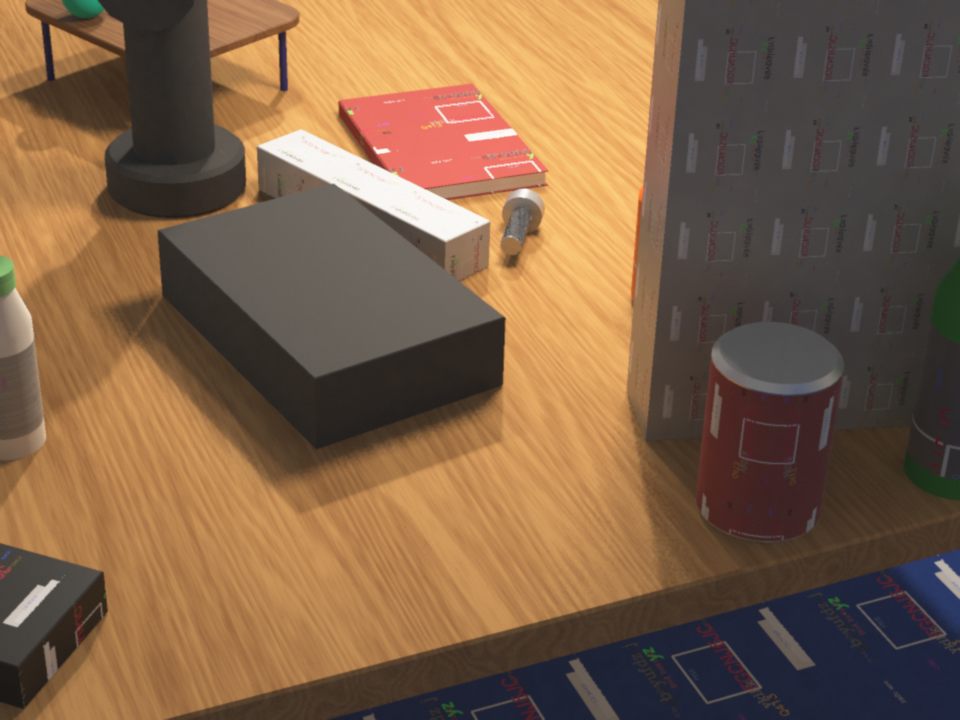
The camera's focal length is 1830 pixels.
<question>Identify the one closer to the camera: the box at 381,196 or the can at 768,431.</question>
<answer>the can</answer>
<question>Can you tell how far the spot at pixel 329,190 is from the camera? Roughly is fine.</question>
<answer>approximately 4 feet</answer>
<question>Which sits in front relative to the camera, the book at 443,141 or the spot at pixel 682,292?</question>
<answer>the spot at pixel 682,292</answer>
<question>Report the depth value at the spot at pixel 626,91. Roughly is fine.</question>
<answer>approximately 5 feet</answer>
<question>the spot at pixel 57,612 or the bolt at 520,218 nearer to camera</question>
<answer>the spot at pixel 57,612</answer>
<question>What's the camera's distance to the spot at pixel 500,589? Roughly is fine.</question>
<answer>approximately 3 feet</answer>
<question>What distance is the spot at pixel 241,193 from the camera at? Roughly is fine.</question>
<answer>approximately 5 feet</answer>
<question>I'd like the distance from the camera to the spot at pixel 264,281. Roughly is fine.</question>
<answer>approximately 4 feet</answer>
